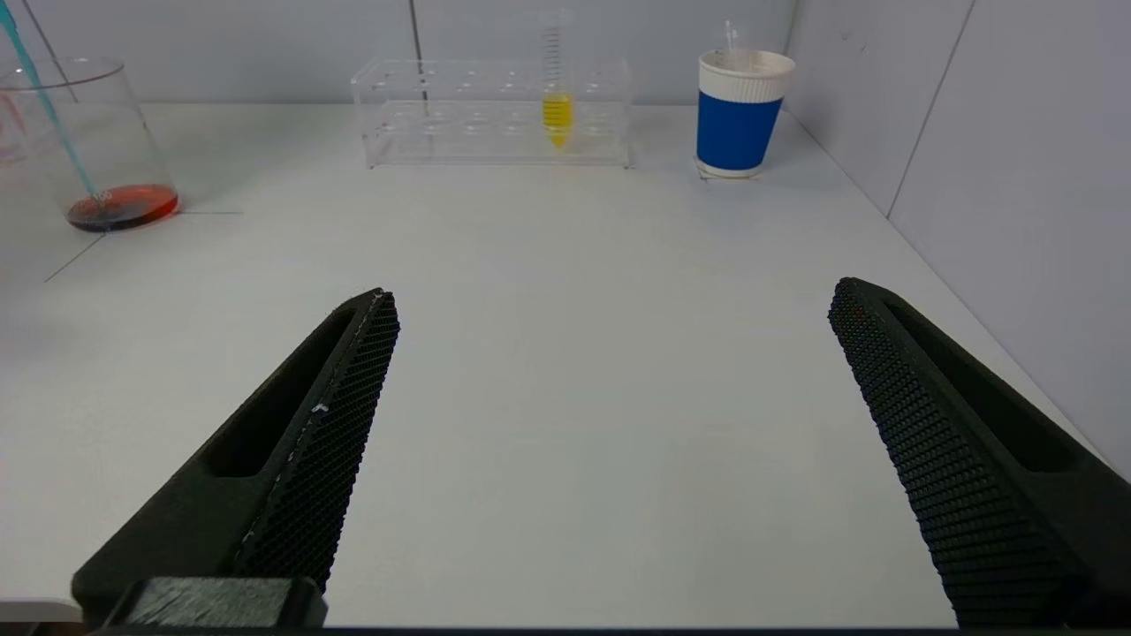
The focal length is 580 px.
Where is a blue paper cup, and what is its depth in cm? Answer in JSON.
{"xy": [744, 76], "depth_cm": 44.1}
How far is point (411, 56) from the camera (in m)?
0.634
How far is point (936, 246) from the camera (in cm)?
38.8
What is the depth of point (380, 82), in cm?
56.8
